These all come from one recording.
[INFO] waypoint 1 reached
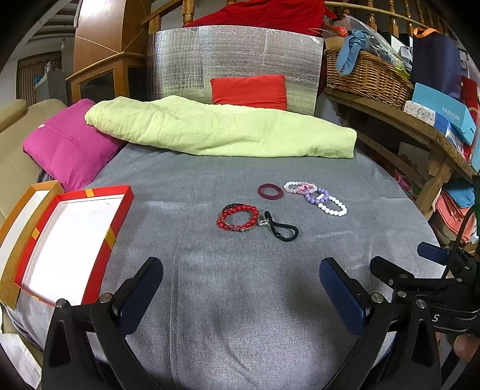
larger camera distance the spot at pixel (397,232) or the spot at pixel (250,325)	The spot at pixel (397,232)
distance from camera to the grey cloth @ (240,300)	20.5 cm
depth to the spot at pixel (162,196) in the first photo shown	35.7 cm
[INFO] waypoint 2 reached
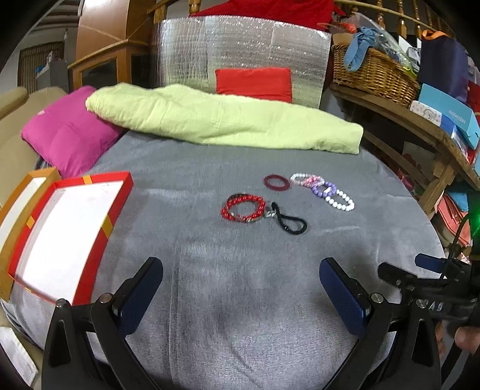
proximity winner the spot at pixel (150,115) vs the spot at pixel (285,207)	The spot at pixel (285,207)
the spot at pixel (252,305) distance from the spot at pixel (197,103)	51.9 cm
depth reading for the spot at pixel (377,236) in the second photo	26.3 cm
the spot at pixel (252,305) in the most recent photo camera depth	18.5 cm
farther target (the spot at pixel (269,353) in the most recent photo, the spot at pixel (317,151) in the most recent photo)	The spot at pixel (317,151) in the most recent photo
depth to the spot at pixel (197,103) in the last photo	47.1 cm
